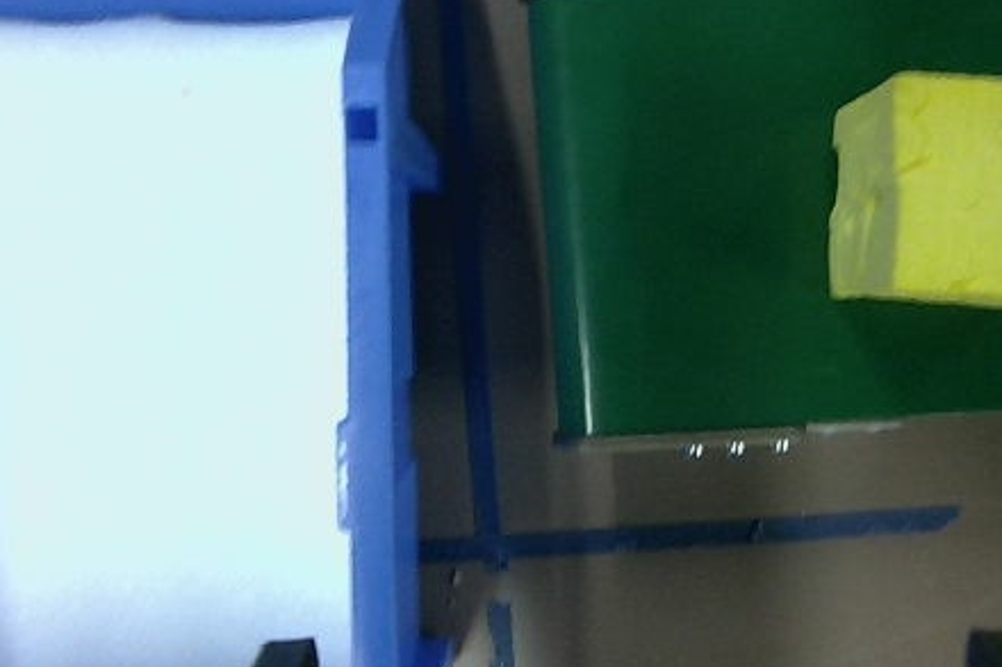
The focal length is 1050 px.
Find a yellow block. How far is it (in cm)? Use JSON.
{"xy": [973, 176], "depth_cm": 29.4}
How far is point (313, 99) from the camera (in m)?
0.38
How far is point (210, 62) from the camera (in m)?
0.38
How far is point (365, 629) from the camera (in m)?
0.28
